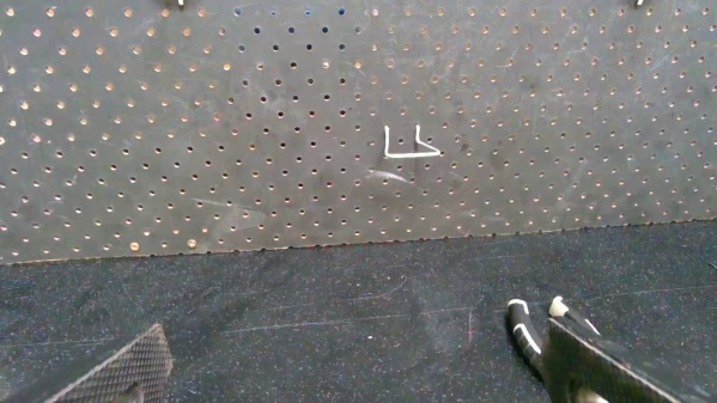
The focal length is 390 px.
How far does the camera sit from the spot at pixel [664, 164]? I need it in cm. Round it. roughly 40 cm
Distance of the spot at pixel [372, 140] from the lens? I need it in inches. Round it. roughly 13 in
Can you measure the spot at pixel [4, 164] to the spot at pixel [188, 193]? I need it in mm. roughly 145 mm
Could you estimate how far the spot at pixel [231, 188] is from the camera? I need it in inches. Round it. roughly 13 in
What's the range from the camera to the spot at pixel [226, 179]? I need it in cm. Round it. roughly 34 cm
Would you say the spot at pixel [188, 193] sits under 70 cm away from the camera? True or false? true
